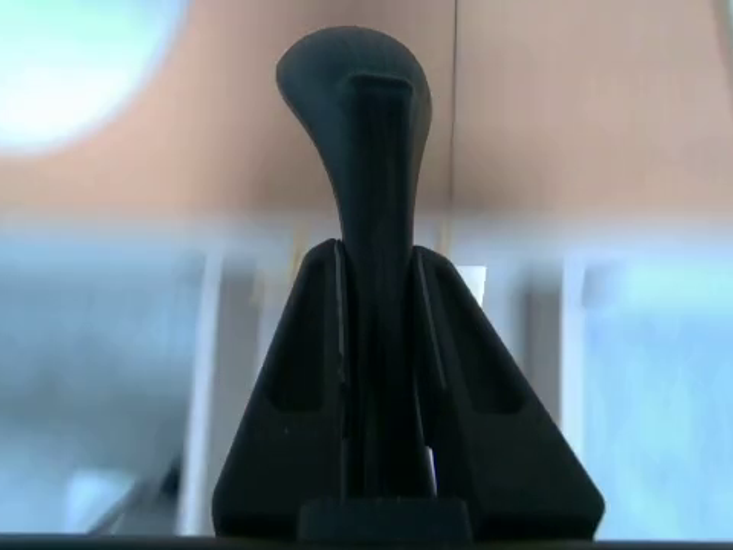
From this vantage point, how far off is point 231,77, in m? 0.24
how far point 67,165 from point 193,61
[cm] 8
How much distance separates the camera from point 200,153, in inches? 9
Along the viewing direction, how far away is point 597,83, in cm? 23
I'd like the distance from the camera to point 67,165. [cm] 24
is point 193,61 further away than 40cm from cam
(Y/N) N
